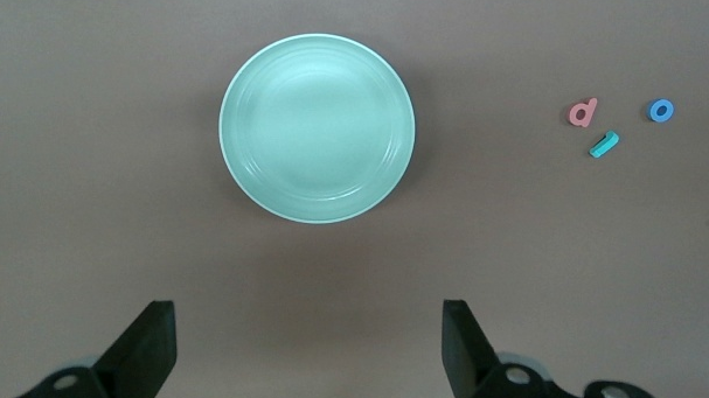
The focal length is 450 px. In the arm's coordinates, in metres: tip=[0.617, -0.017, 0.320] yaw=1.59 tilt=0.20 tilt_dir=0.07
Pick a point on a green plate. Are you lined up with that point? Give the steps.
Green plate: at (318, 123)
Going straight down, the gripper lands at: (325, 112)
Gap right in the image ≈ -0.008 m
Gap up in the image ≈ -0.011 m
Image right, in the arm's axes = (cos(yaw), sin(yaw)) = (cos(1.59), sin(1.59)) = (-0.019, 1.000)
Image up, in the arm's axes = (-sin(yaw), cos(yaw)) = (-1.000, -0.019)
Move = gap right × image right + gap up × image up = -0.008 × (-0.019, 1.000) + (-0.011) × (-1.000, -0.019) = (0.011, -0.008) m
New position = tip + move = (0.617, -0.017) + (0.011, -0.008) = (0.628, -0.025) m
Distance to move = √(0.011² + (-0.008)²) = 0.014 m
Lined up (within 0.02 m)? 0.014 < 0.02, so yes
